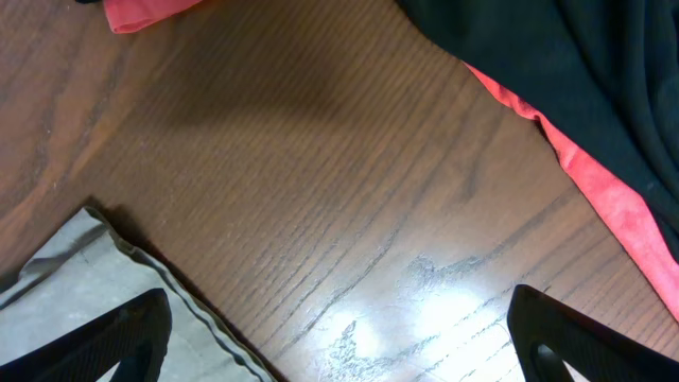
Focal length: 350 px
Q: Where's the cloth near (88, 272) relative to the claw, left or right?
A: Left
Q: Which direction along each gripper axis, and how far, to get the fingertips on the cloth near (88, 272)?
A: 5.9 inches to the left, 2.3 inches down, 3.6 inches forward
